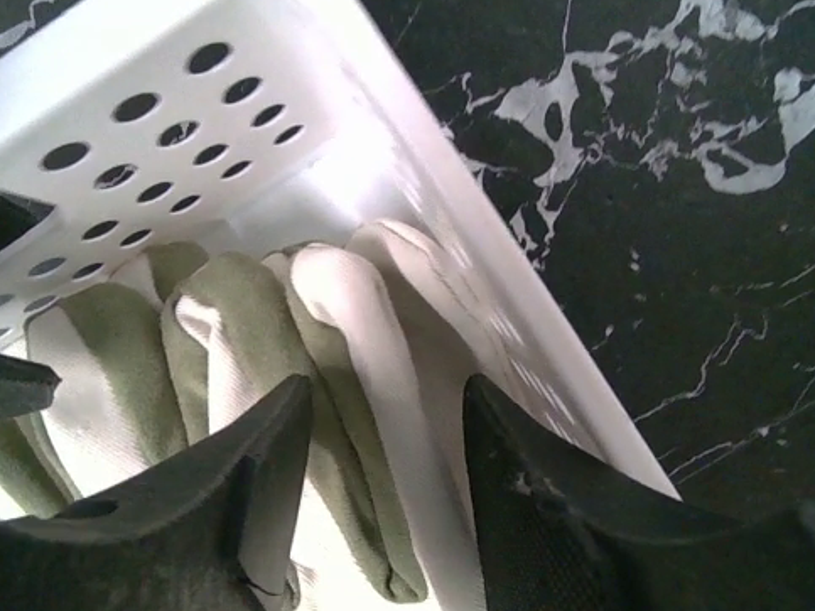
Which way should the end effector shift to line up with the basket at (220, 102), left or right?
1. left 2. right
1
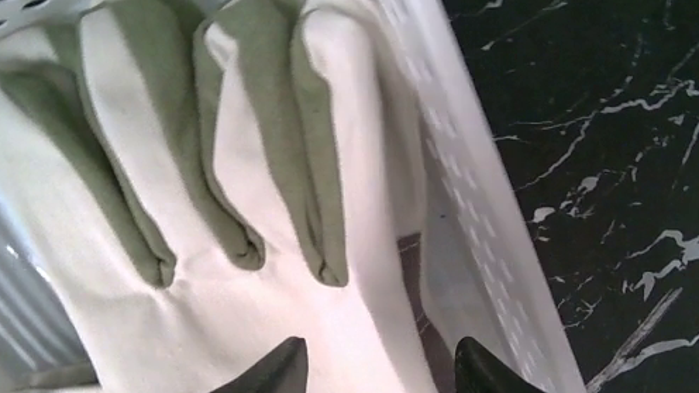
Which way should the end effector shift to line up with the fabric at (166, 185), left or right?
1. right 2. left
2
